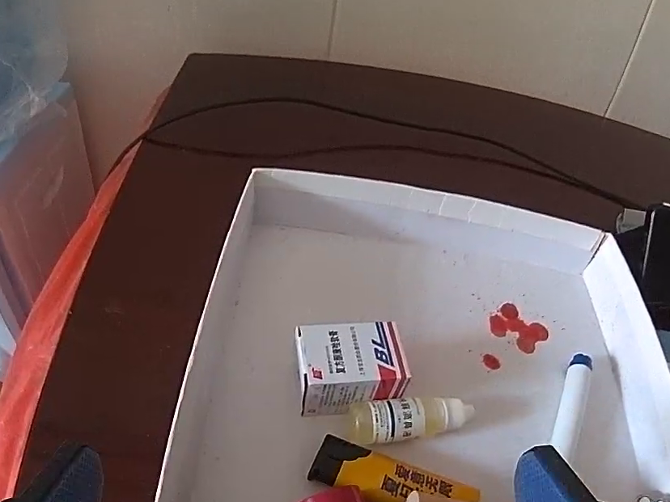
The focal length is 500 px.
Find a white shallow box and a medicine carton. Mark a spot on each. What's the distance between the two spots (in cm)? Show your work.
White shallow box: pixel (185, 434), depth: about 19.8 cm
Medicine carton: pixel (353, 367), depth: about 21.8 cm
Gap across the image: about 7.5 cm
Depth gap = 21.8 - 19.8 = 2.0 cm
Straight-line distance = sqrt(gap across the image^2 + depth gap^2) = sqrt(7.5^2 + 2.0^2) = 7.8 cm
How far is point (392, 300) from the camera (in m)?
0.289
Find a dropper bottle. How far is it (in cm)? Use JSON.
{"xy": [408, 419], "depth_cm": 21.9}
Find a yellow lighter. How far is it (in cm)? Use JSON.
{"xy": [392, 476], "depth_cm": 20.7}
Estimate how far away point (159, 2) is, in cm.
48.2
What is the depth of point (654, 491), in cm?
21.2
